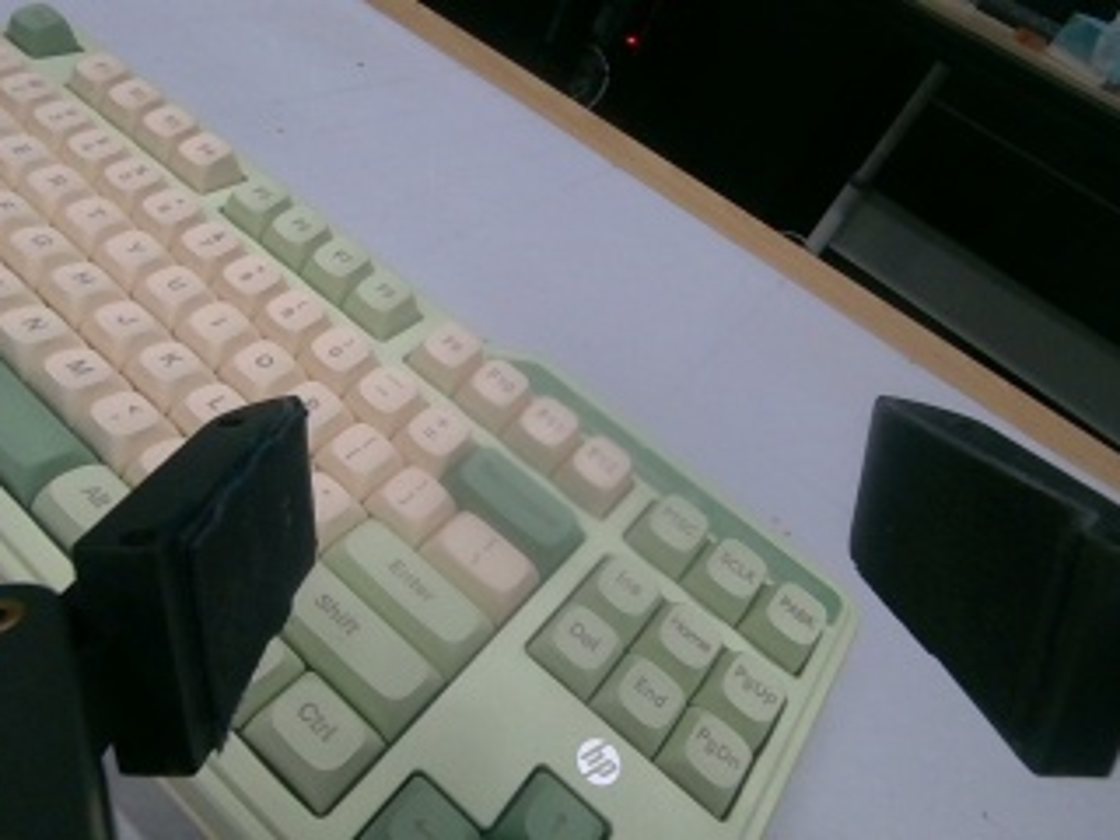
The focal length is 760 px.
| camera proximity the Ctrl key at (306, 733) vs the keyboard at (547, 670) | The Ctrl key. |
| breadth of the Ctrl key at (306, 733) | 2 cm. |
